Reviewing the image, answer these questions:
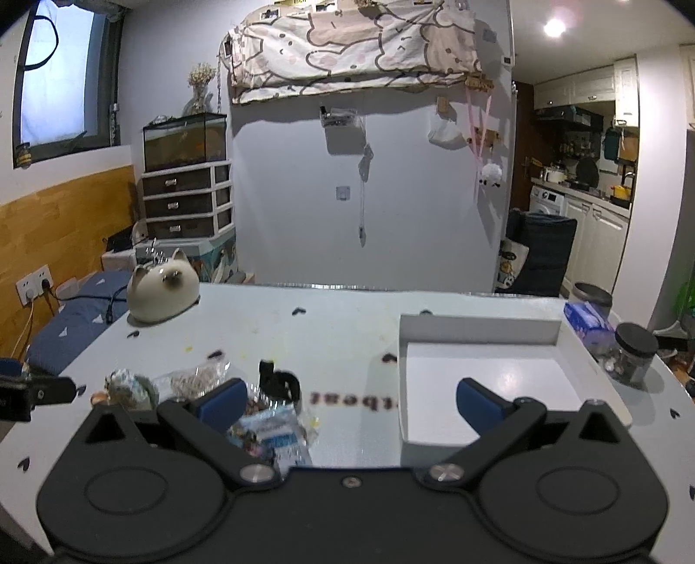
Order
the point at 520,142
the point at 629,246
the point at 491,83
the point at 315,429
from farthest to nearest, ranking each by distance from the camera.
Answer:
the point at 520,142 > the point at 629,246 > the point at 491,83 > the point at 315,429

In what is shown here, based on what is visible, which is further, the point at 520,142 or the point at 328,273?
the point at 520,142

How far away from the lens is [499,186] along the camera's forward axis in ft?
3.740

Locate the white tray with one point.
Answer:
[482, 382]

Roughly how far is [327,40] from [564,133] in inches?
117.42

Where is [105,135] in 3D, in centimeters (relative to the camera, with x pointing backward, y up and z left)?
(-103.3, 78.8, 117.8)

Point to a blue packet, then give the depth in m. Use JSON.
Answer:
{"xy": [587, 323], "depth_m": 0.493}

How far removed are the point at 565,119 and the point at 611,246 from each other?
135.0 cm

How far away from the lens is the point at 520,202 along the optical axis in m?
3.014

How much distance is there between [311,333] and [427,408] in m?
0.256

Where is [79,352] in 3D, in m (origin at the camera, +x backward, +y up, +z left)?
(-0.649, -0.142, 0.766)

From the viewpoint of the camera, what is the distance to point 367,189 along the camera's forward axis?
122.0 cm

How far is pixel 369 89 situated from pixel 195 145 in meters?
0.677

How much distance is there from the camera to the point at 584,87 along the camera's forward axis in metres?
1.663

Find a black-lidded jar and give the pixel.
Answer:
[634, 354]

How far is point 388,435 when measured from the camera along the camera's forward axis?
1.226 ft

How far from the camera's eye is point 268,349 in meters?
0.529

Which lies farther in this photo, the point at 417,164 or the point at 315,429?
the point at 417,164

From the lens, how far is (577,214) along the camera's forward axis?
207.1 cm

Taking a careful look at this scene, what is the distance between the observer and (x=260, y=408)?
372 millimetres
